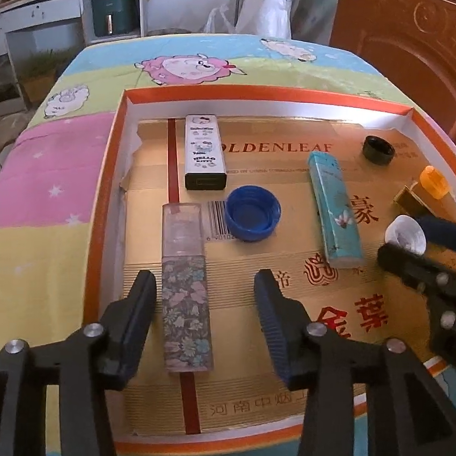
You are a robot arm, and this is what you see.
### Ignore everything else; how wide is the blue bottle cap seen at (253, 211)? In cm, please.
approx. 3 centimetres

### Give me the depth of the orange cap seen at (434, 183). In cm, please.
approx. 18 centimetres

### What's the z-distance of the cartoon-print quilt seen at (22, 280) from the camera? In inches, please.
approx. 5 inches

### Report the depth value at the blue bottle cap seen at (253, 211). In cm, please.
approx. 15 centimetres

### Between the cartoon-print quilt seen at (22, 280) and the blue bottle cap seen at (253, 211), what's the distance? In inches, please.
approx. 5 inches

